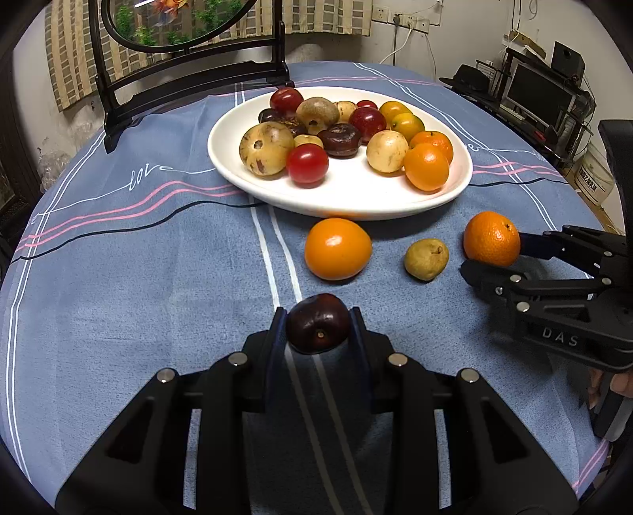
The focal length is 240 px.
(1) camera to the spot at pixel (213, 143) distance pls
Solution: Approximately 7.2 inches
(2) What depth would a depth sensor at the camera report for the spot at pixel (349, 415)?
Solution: Approximately 3.8 inches
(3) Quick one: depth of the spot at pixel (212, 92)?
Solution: Approximately 14.6 inches
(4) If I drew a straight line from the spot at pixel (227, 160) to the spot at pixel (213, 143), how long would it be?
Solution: Approximately 0.9 inches
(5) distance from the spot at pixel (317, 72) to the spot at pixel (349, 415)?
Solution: Approximately 22.6 inches
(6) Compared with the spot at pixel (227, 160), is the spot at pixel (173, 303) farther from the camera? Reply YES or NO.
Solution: NO
